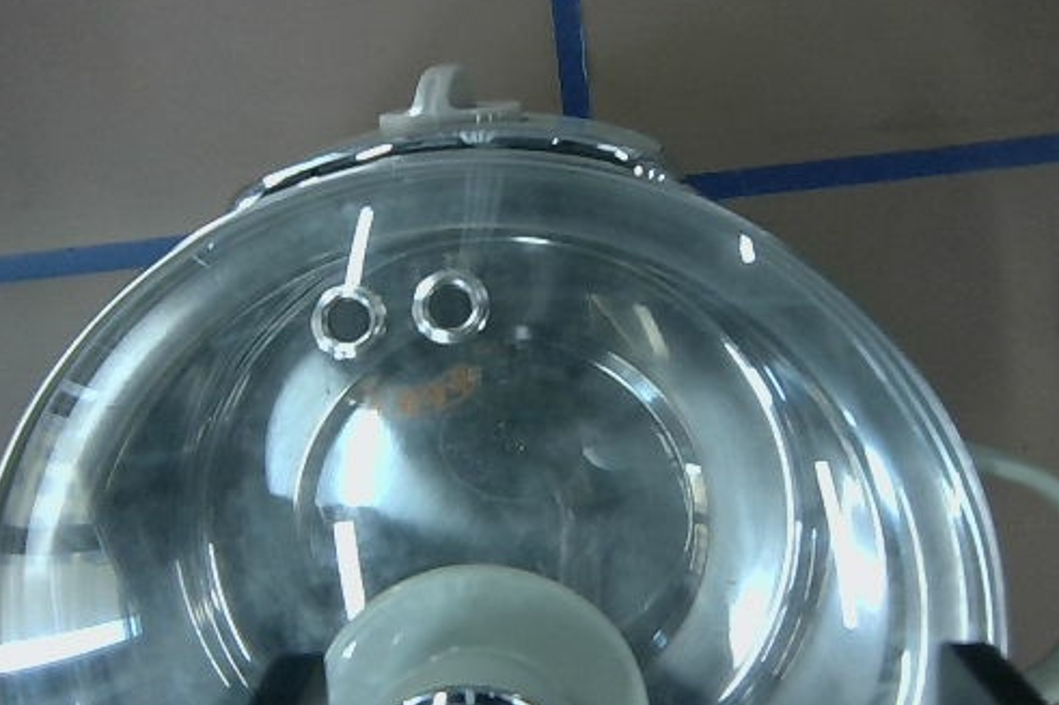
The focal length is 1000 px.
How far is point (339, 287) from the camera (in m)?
0.239
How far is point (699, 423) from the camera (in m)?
0.269
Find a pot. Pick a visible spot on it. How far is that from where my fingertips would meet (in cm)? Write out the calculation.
Where the fingertips would meet: at (626, 667), depth ≈ 16.0 cm
Pot: at (482, 419), depth ≈ 27.3 cm
Ahead = object depth - fingertip depth = 27.3 - 16.0 = 11.3 cm
Right of the fingertips ≈ -3.2 cm
Down from the fingertips ≈ -2.5 cm
Straight-line distance = √(ahead² + right² + down²) = √(11.3² + (-3.2)² + (-2.5)²) = 12.0 cm
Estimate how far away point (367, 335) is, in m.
0.246
